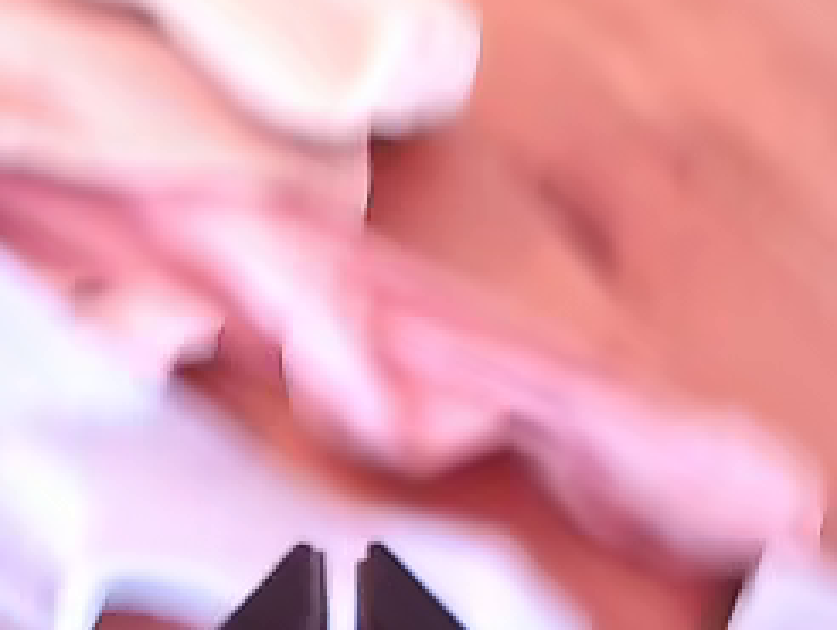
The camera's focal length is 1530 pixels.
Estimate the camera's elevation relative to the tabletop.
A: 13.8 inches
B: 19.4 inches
A: 13.8 inches
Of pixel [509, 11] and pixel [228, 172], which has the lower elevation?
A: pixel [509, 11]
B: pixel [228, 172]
A: pixel [509, 11]
